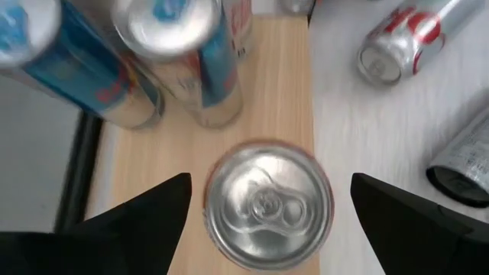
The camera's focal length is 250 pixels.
Getting the silver-blue can at (173, 30) to the blue-tabbed can at (51, 44) means moving it which way on screen, right or left?
=> Left
Which vertical image direction should the gripper follow to keep its distance from the blue-tabbed can at (51, 44)?
=> Down
